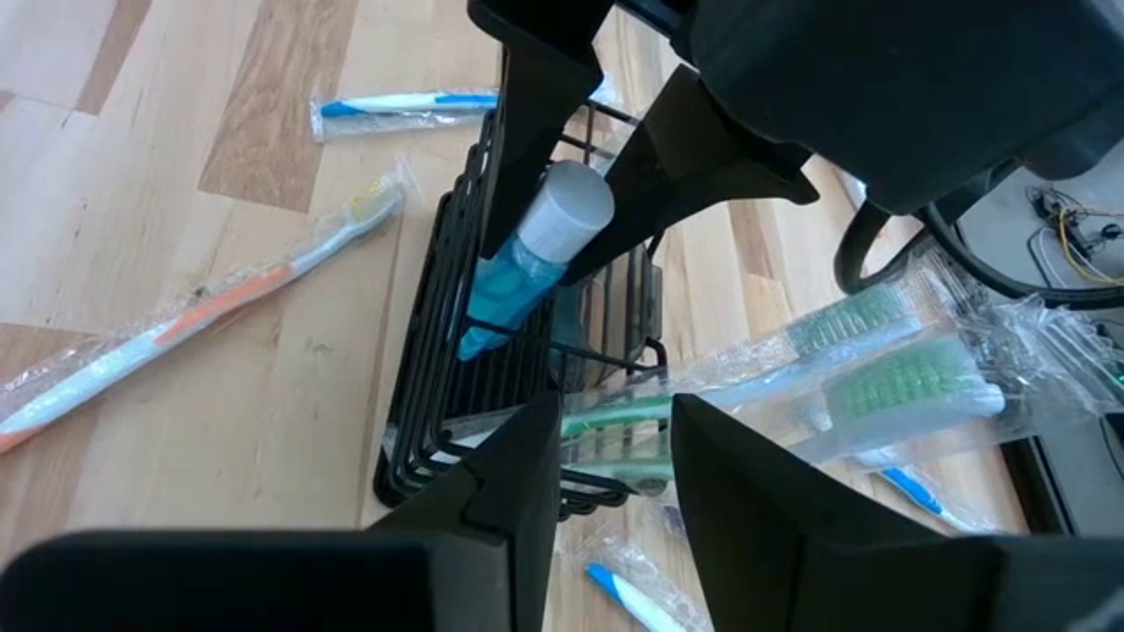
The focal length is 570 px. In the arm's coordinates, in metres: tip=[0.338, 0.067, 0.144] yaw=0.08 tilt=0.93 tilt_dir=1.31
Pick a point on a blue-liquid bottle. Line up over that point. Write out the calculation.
Blue-liquid bottle: pixel (568, 216)
Spot straight below the gripper: (436, 527)
Offset right in the picture ≈ -0.001 m
Offset up in the picture ≈ 0.061 m
Picture right, in the arm's axes = (cos(yaw), sin(yaw)) = (cos(0.08), sin(0.08)) = (0.997, 0.080)
Picture up, in the arm's axes = (-sin(yaw), cos(yaw)) = (-0.080, 0.997)
Move = offset right × picture right + offset up × picture up = -0.001 × (0.997, 0.080) + 0.061 × (-0.080, 0.997) = (-0.006, 0.061) m
Target = tip + move = (0.338, 0.067) + (-0.006, 0.061) = (0.332, 0.128) m
Distance to move = √((-0.006)² + 0.061²) = 0.061 m
Lined up to begin with (within 0.02 m)? 0.061 ≥ 0.02, so no
